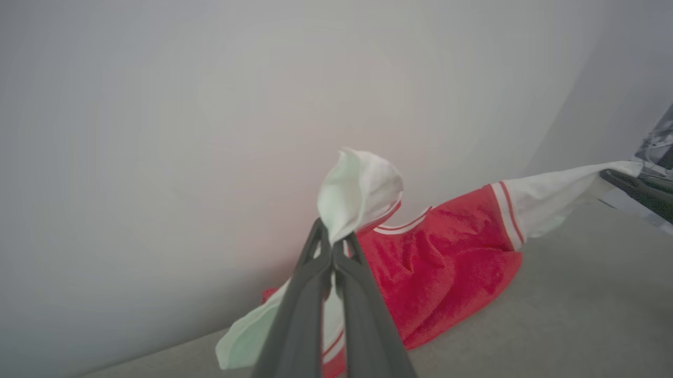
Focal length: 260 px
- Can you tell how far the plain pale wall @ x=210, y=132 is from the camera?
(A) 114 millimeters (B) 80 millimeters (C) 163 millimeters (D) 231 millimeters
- (D)
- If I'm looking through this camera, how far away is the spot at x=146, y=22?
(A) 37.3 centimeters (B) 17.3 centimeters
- (B)
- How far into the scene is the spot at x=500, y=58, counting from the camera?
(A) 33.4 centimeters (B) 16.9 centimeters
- (A)
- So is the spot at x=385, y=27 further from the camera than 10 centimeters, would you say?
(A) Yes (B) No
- (A)
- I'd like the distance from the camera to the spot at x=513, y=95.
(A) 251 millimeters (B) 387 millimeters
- (B)
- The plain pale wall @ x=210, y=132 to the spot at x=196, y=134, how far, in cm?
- 1.2 centimeters
